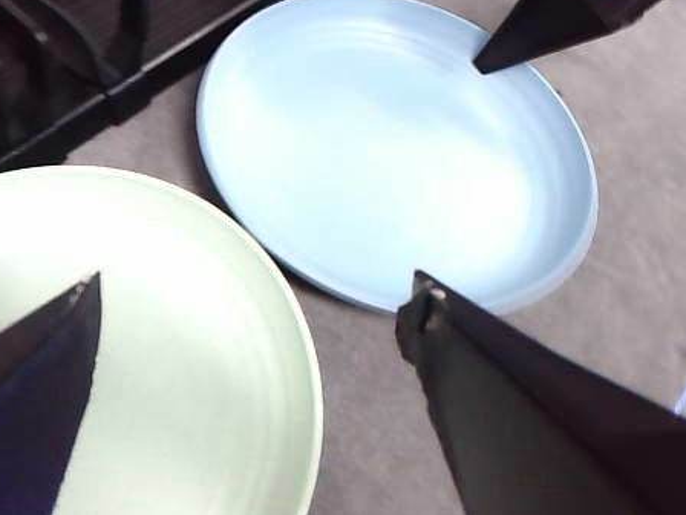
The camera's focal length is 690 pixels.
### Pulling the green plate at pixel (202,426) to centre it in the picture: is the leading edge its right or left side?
Right.

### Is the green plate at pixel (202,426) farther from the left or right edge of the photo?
Right.

